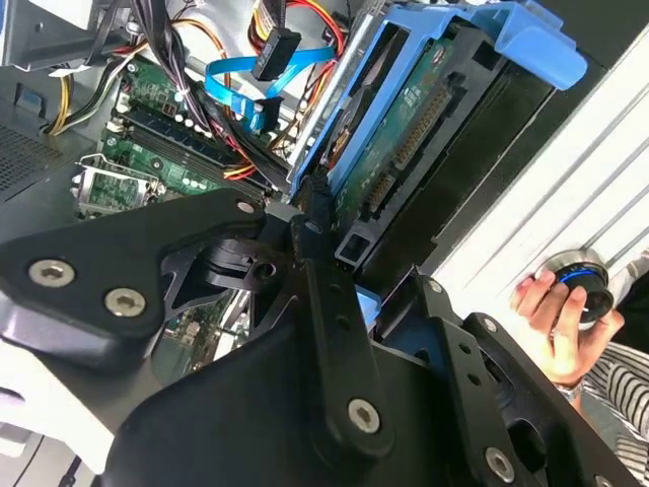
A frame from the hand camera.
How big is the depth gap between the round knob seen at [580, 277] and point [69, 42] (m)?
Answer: 0.173
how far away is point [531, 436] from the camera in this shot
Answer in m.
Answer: 0.092
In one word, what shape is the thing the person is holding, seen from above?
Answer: Round
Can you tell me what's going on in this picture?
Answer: A black robotic gripper reaches into an open computer case with circuit boards, cables and blue plastic parts, while a person's hand holds a round black device at the right.
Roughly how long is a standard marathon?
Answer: About 42 kilometres
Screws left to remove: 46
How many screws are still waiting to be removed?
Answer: 46 screws
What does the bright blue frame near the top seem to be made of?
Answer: Plastic
